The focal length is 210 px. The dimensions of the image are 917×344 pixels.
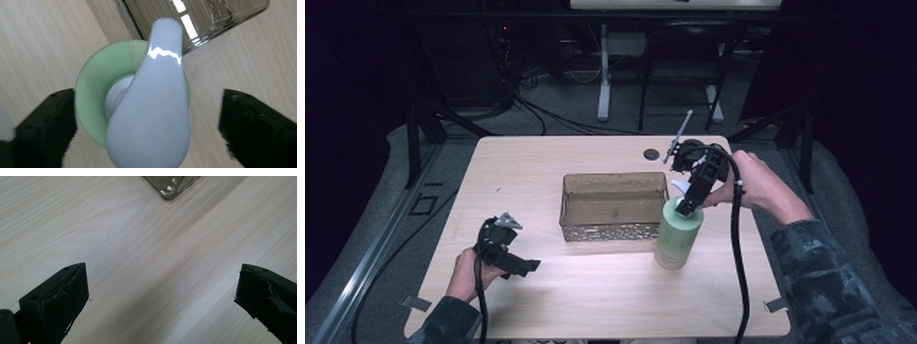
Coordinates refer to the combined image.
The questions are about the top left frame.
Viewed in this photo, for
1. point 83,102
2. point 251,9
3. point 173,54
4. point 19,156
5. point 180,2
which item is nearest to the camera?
point 19,156

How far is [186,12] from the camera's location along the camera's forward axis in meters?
0.32

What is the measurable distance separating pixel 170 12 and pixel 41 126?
0.29 meters

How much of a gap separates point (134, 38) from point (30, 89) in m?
0.17

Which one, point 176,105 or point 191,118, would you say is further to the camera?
point 191,118

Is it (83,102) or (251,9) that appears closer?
(83,102)

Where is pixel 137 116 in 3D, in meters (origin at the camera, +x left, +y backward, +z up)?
(0.006, -0.100, -0.016)

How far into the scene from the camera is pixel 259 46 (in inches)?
13.63

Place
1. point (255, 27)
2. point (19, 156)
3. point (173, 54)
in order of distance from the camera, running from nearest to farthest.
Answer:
point (19, 156) < point (173, 54) < point (255, 27)

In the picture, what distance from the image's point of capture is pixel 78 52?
12.03 inches

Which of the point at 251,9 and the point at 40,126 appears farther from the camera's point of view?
the point at 251,9

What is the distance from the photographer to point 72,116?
0.279 ft

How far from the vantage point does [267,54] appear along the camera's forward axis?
0.35 meters

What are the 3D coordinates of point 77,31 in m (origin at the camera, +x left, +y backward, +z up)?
(0.105, -0.303, 0.078)

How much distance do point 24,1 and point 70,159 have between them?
0.25 metres

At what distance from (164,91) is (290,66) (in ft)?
1.11

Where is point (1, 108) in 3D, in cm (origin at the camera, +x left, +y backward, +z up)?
(25.3, -33.6, -4.2)

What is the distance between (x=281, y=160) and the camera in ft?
0.22

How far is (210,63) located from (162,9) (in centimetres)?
11.1

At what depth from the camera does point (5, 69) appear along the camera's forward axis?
292mm

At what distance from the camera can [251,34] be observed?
0.34 m

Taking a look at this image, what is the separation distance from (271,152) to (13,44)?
0.33 m

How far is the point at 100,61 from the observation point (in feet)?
0.45
